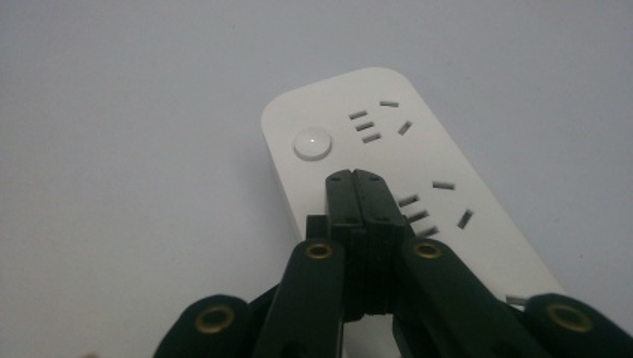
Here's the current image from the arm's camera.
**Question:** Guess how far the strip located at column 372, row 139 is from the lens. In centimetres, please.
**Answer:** 13.6 centimetres

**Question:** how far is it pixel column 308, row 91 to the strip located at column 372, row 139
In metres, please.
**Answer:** 0.038 metres

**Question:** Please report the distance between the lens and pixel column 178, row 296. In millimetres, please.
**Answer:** 134 millimetres

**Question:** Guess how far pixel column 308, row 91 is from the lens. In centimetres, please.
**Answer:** 14.9 centimetres

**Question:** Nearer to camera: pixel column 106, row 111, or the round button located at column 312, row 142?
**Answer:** The round button located at column 312, row 142

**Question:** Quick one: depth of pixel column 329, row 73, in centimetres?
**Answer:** 19.8 centimetres

